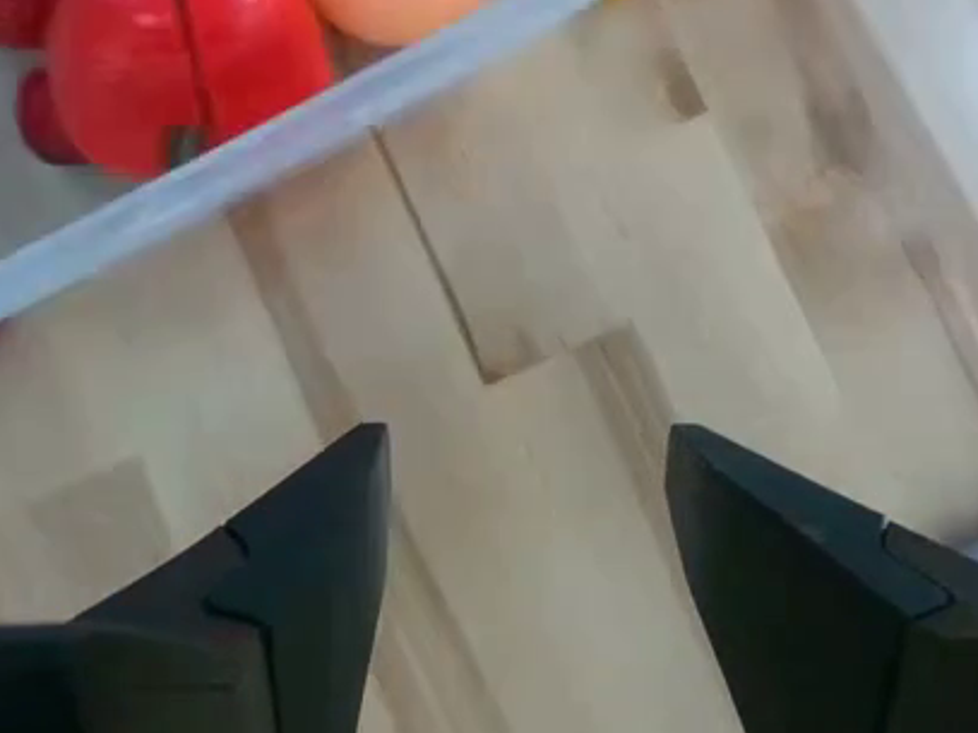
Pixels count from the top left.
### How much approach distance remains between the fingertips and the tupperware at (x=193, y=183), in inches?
1.5 inches

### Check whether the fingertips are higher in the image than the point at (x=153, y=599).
yes

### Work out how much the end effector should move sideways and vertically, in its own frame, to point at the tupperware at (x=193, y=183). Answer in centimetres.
left by 6.0 centimetres and up by 3.1 centimetres

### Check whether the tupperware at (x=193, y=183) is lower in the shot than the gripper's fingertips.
no

